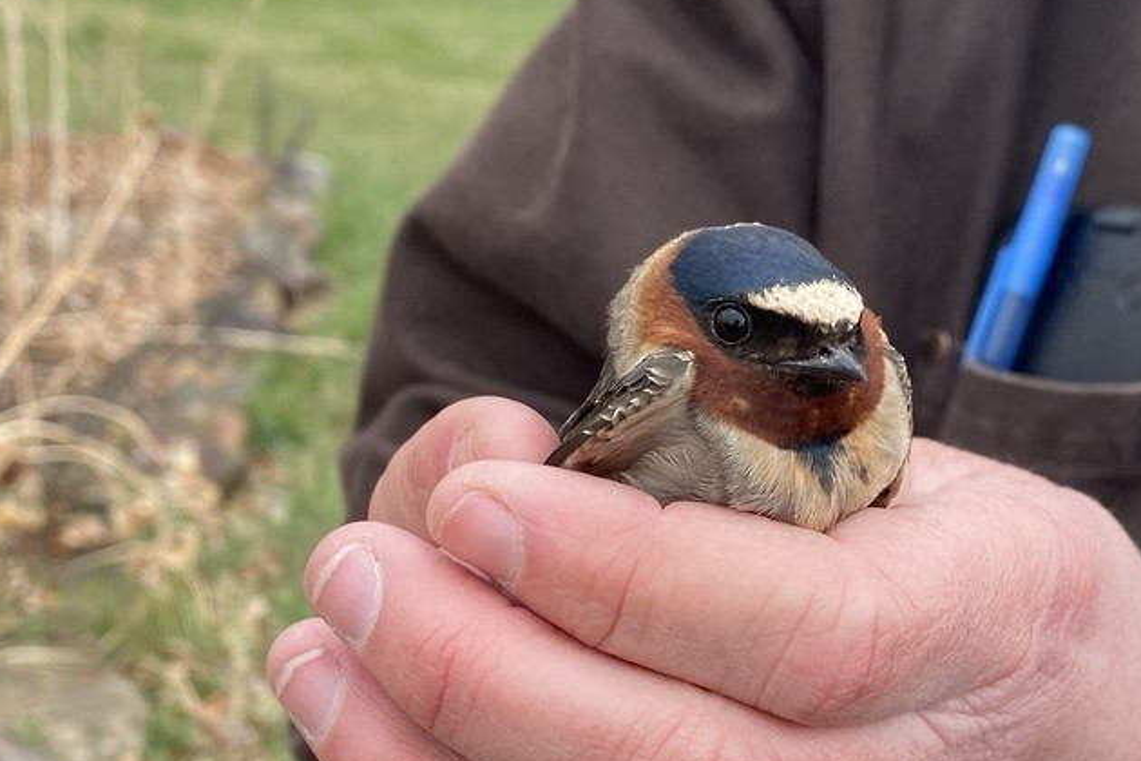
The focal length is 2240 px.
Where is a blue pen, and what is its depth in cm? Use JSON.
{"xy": [1027, 252], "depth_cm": 53.7}
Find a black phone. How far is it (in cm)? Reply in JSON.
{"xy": [1134, 301], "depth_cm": 53.9}
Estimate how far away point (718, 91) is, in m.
0.556
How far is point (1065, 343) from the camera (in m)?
0.549
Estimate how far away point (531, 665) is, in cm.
39.3
